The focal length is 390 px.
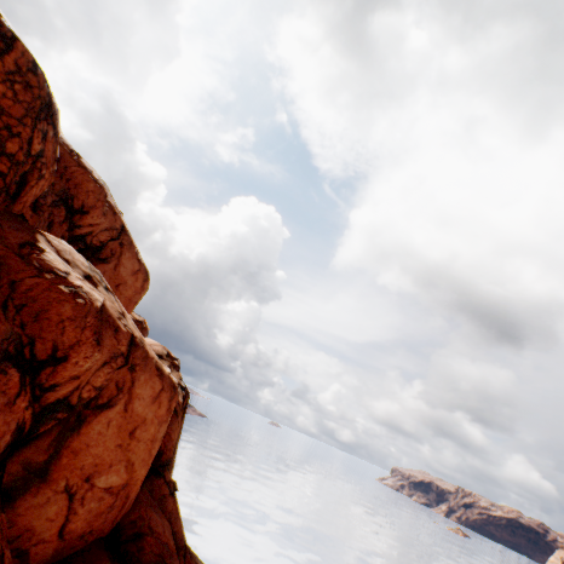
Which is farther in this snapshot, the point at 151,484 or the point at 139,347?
the point at 151,484

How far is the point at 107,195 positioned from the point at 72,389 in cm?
1810

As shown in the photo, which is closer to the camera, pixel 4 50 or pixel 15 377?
pixel 15 377

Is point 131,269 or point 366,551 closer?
point 131,269

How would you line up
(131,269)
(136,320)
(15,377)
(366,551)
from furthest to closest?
(366,551)
(136,320)
(131,269)
(15,377)

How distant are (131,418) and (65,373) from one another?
22.9 ft

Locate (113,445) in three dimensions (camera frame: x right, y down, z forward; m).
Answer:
(-8.41, 8.18, 18.71)

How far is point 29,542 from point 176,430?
52.6ft

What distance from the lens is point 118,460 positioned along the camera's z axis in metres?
19.1

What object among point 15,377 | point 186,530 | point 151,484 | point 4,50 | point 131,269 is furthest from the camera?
point 186,530

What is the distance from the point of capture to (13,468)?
14.4 m

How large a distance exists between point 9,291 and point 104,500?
1198cm

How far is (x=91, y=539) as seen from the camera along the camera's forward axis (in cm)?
1849

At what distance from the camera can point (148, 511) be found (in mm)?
22321

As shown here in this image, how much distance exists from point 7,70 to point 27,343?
9.54 metres

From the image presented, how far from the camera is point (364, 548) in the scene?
61.5m

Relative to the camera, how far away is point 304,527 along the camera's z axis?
2327 inches

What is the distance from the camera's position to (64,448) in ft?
53.1

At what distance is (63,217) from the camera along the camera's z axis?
25070mm

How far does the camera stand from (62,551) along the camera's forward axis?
56.2 feet

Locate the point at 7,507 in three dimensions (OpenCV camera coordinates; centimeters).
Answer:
(-1070, 882, 1449)

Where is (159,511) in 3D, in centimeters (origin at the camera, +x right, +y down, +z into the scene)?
(-796, 1483, 2424)

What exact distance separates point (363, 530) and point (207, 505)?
40.8m
